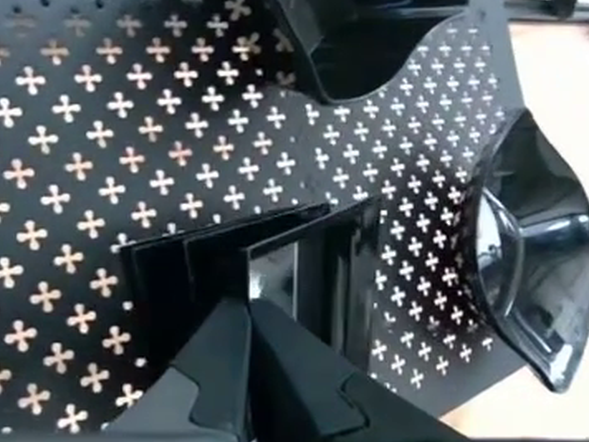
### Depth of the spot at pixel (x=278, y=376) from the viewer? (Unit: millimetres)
79 mm.

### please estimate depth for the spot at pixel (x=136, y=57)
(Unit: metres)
0.152 m.

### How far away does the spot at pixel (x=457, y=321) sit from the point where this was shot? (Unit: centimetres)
23.2 cm.

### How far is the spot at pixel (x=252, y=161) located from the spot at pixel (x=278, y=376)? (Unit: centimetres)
10.6 cm.

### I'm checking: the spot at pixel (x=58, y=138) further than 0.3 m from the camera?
No.

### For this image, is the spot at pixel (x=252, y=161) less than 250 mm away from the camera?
Yes.

